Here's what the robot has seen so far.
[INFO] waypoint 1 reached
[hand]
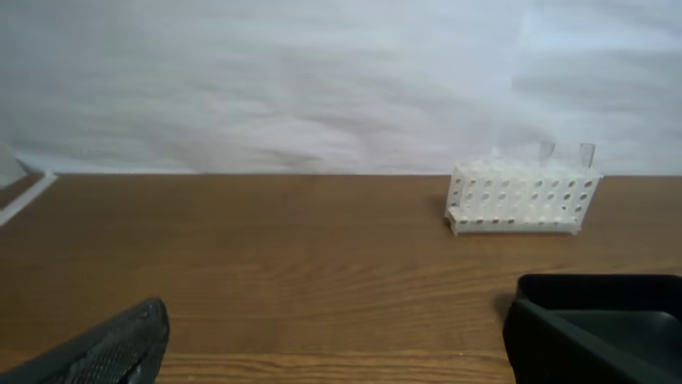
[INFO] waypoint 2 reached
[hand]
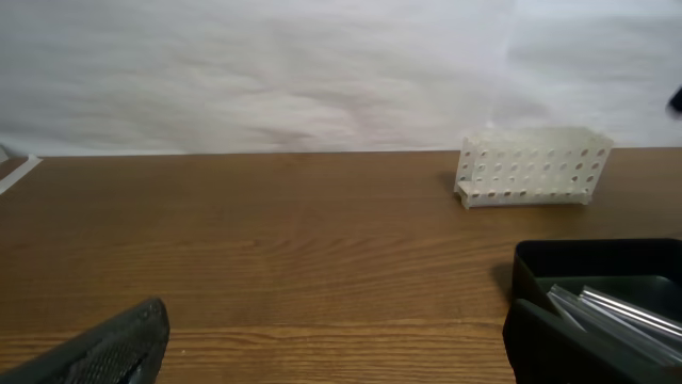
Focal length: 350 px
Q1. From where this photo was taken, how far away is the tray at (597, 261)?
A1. about 34.3cm

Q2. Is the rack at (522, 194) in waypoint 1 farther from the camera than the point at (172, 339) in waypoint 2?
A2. yes

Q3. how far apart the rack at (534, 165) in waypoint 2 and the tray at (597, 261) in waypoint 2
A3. about 14.8cm

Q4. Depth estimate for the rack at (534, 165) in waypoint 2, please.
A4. about 44.7cm

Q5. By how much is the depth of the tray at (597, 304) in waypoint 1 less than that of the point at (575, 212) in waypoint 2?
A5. 10.8cm

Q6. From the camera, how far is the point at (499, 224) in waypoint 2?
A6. about 43.5cm

